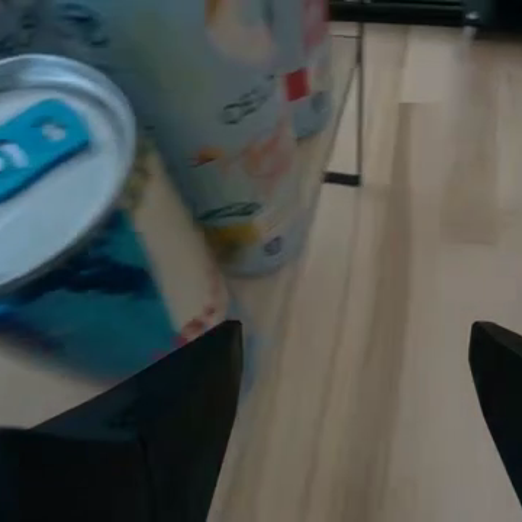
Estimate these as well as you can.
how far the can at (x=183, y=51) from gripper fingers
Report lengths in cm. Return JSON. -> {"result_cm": 8.2}
